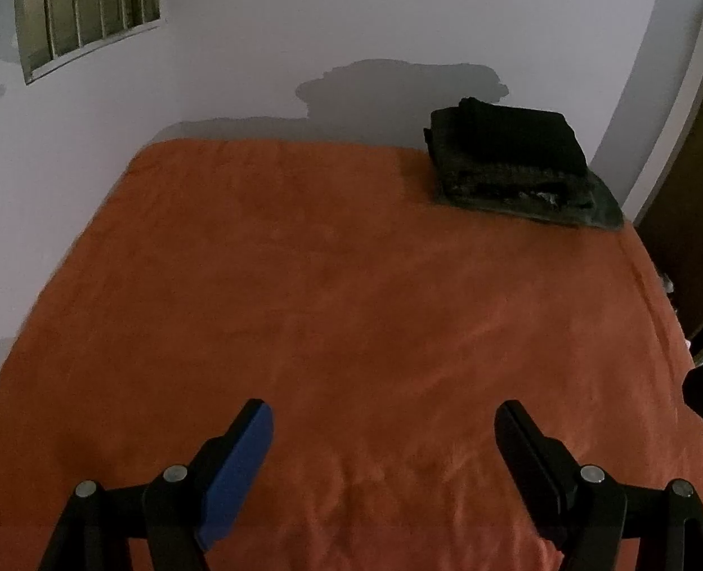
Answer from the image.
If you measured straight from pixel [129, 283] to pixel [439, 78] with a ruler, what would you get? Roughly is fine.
~0.96 metres
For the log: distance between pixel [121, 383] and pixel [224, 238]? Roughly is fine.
~0.33 metres
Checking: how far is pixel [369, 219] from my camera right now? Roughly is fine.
~0.69 metres
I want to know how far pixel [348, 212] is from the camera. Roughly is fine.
~0.70 metres
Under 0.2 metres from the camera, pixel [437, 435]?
No
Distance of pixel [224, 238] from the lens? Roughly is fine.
~0.64 metres
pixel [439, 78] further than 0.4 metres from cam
Yes
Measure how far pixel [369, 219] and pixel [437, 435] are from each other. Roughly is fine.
~0.43 metres
